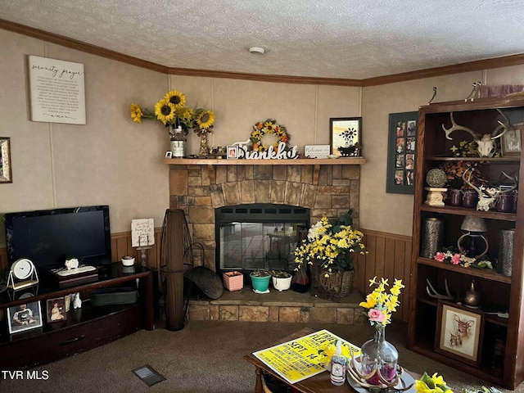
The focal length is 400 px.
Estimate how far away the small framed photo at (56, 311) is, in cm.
304.3
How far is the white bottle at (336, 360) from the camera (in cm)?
199.5
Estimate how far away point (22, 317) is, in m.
2.859
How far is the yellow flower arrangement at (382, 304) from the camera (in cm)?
194.6
